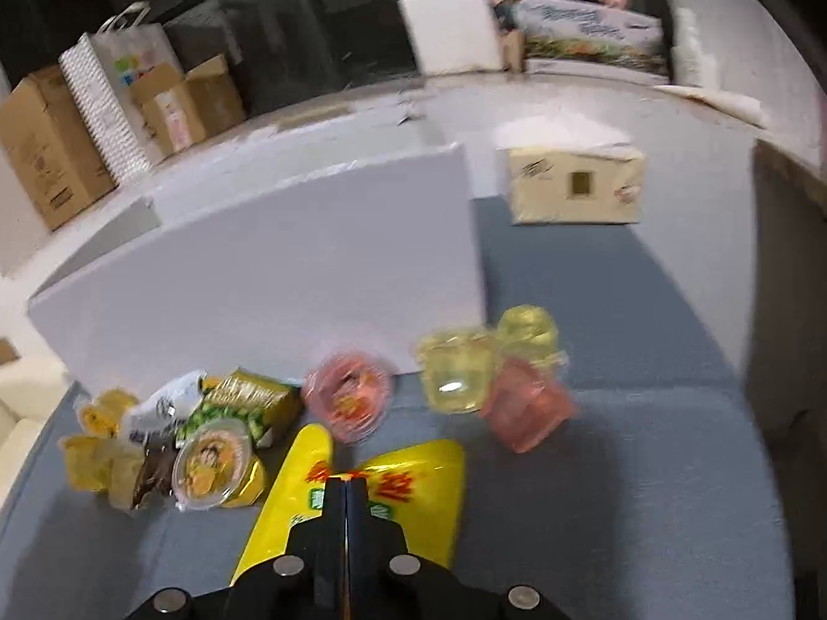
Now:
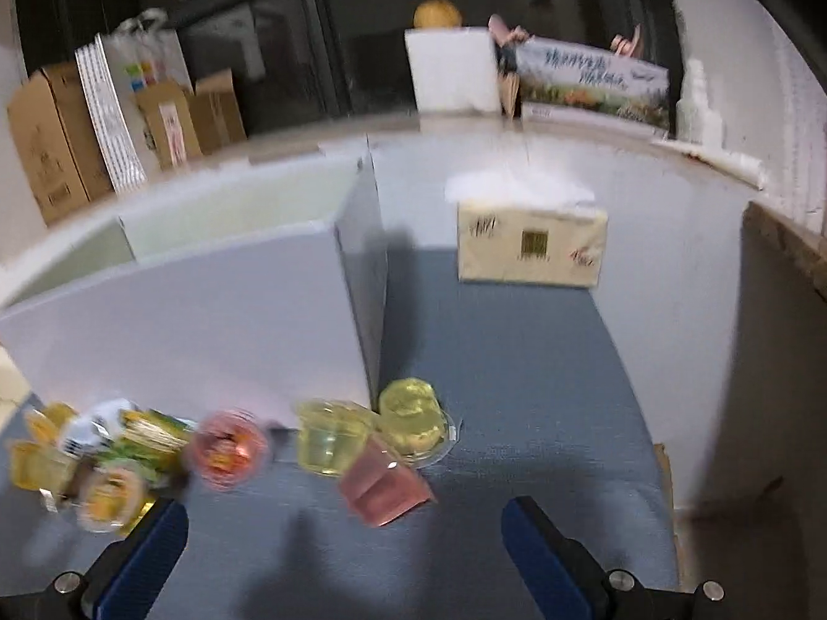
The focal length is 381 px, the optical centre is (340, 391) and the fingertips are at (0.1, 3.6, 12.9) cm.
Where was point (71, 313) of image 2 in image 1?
[121, 280]
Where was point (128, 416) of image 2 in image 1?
[207, 384]
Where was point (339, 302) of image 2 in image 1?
[457, 221]
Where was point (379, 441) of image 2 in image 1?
[521, 361]
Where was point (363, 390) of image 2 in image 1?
[479, 321]
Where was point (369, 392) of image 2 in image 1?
[483, 324]
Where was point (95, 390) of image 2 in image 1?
[153, 372]
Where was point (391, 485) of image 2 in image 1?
[541, 403]
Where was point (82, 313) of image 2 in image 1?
[135, 278]
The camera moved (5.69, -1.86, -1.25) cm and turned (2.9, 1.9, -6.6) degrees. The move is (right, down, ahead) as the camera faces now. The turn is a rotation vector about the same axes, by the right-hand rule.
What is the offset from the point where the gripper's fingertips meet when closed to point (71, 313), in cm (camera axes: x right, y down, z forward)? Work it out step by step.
Match in image 1: (121, 280)
Lens distortion: too large to triangulate
Depth ≈ 17.8 cm
Right of the camera ≈ -15.7 cm
Down from the camera ≈ -4.6 cm
From the fingertips = (right, down, depth) - fingertips = (-15.7, -4.6, 17.8) - (0.1, 3.6, 12.9) = (-15.8, -8.2, 4.9) cm
Would the fingertips close on that exact spot? no
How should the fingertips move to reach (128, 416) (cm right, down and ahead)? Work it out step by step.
Match in image 1: (207, 384)
Lens distortion: too large to triangulate
Depth ≈ 22.6 cm
Right of the camera ≈ -14.1 cm
Down from the camera ≈ 1.6 cm
From the fingertips = (right, down, depth) - fingertips = (-14.1, 1.6, 22.6) - (0.1, 3.6, 12.9) = (-14.2, -2.0, 9.7) cm
Would the fingertips close on that exact spot? no
